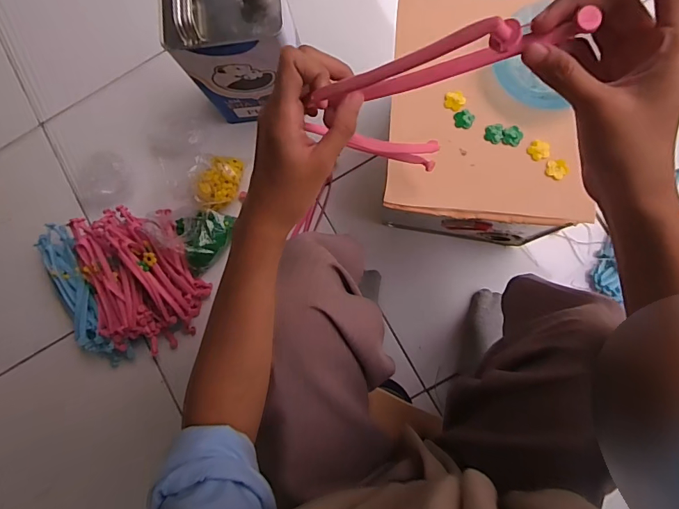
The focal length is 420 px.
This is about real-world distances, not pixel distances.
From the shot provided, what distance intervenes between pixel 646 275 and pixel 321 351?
0.24 metres

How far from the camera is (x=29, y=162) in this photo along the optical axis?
3.241 ft

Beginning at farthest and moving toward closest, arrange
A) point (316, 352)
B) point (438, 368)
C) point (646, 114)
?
1. point (438, 368)
2. point (316, 352)
3. point (646, 114)

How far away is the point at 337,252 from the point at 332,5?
0.53m

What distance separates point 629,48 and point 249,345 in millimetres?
310

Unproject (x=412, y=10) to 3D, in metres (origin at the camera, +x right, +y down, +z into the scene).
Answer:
(0.090, -0.300, 0.516)

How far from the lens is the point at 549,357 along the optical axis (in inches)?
14.15

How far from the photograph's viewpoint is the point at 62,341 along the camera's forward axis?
752 mm

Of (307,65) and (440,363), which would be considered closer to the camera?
(307,65)

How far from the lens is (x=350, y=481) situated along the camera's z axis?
438mm

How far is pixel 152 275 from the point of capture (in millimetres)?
688

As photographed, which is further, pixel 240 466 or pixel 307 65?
pixel 240 466

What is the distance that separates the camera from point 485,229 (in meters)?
0.61

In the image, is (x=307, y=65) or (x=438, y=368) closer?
(x=307, y=65)

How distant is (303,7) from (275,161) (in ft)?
2.15

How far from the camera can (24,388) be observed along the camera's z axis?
28.74 inches

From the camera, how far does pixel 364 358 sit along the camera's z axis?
1.300 feet

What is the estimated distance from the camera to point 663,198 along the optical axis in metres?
0.23

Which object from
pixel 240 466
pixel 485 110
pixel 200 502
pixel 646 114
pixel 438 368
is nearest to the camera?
pixel 646 114

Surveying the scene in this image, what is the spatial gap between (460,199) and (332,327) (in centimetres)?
23.4

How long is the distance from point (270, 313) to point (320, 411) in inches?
4.74

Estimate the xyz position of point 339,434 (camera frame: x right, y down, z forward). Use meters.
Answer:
(0.000, 0.177, 0.413)

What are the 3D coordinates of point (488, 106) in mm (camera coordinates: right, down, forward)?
(177, -176, 499)
